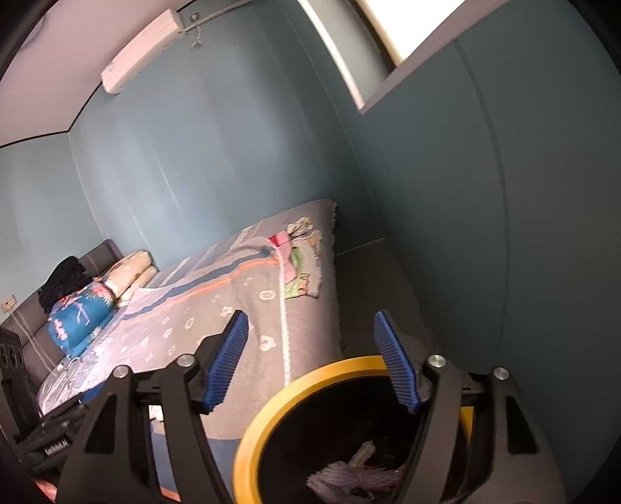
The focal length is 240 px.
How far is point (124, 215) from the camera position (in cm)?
184.9

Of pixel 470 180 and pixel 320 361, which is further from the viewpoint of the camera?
pixel 320 361

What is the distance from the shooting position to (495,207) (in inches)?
7.78

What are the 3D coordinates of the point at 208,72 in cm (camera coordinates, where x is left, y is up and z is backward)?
(78.7, 135.8, -129.6)

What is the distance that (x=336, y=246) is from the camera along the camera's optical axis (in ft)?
5.988

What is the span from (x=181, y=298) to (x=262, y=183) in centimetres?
105.0

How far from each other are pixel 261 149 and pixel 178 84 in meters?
0.971

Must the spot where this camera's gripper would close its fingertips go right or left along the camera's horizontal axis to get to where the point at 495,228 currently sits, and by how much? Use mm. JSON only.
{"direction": "right", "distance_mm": 206}

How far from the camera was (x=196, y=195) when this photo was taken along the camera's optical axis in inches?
68.26

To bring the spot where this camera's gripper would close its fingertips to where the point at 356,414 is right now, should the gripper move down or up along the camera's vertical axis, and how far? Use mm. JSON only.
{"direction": "down", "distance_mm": 196}

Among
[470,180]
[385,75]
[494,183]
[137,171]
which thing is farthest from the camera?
[137,171]

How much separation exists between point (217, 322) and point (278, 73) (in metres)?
1.594

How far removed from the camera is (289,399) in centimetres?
25.9

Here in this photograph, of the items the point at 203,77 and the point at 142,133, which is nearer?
the point at 203,77

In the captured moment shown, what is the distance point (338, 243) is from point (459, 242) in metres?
1.477

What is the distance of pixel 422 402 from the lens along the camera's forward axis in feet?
0.204

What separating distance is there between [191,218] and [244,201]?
519 millimetres

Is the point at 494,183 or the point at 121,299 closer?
the point at 494,183

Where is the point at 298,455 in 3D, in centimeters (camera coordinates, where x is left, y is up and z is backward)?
(2.1, -29.0, -24.7)

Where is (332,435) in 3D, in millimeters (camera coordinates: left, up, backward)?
(-30, -277, -281)

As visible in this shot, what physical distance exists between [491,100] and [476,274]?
0.261m

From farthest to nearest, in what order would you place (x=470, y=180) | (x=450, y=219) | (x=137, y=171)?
(x=137, y=171) > (x=450, y=219) > (x=470, y=180)

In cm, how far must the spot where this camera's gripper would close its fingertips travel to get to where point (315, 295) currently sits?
50.9

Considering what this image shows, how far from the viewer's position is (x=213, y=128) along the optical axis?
149.7 cm

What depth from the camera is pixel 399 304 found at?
1063 millimetres

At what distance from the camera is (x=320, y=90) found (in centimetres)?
135.3

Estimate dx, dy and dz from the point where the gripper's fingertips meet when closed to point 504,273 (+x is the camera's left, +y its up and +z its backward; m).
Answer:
(-0.224, 0.010, -0.083)
